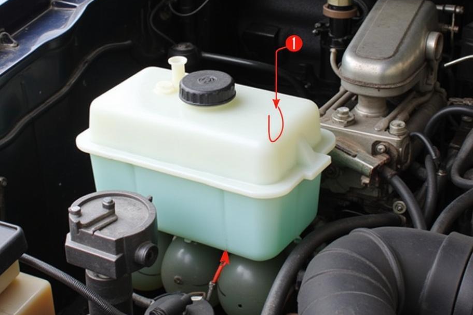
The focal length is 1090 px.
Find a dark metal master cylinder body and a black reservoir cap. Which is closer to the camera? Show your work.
Dark metal master cylinder body: pixel (110, 256), depth ~ 120.0 cm
Black reservoir cap: pixel (207, 88), depth ~ 134.9 cm
Compare the depths: 120.0 < 134.9
Answer: dark metal master cylinder body
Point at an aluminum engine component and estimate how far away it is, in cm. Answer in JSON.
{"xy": [381, 78], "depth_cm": 147.3}
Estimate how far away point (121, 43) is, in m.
1.68
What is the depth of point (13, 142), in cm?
147.1
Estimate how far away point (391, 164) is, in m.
1.46
